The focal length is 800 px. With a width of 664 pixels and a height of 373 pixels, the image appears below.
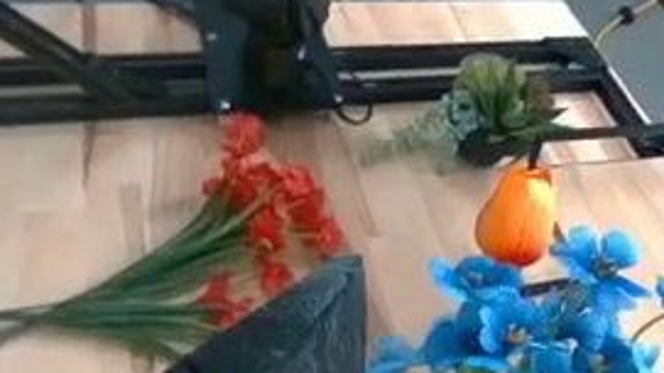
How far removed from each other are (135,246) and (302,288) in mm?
599

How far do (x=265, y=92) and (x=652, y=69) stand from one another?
200.4cm

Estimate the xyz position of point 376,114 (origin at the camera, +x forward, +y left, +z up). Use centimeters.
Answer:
(81.9, -4.8, 7.4)

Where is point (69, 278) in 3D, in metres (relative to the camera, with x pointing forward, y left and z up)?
(0.652, 0.192, -0.068)

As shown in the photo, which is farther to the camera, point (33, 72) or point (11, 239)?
point (33, 72)

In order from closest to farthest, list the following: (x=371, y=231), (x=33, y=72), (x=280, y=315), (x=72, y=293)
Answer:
1. (x=280, y=315)
2. (x=72, y=293)
3. (x=371, y=231)
4. (x=33, y=72)

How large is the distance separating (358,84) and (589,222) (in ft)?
1.17

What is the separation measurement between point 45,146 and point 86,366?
23.2 centimetres

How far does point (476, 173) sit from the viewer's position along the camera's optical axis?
0.77 m

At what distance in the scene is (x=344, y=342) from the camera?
9.3cm

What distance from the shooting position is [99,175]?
28.65 inches

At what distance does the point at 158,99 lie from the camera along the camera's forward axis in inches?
30.72

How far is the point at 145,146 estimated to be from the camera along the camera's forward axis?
759 mm

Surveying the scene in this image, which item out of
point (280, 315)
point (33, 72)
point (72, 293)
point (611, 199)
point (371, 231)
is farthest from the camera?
point (33, 72)

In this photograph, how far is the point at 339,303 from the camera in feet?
0.30

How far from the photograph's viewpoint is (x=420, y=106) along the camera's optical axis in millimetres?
833

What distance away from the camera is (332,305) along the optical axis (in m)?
0.09

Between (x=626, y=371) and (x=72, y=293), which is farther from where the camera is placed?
(x=72, y=293)

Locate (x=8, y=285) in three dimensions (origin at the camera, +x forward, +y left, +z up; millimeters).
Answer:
(644, 232, -72)

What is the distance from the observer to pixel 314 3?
2.490 feet

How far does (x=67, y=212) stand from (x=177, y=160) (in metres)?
0.10

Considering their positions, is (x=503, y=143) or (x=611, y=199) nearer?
(x=611, y=199)

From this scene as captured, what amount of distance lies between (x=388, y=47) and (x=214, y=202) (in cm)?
28.7
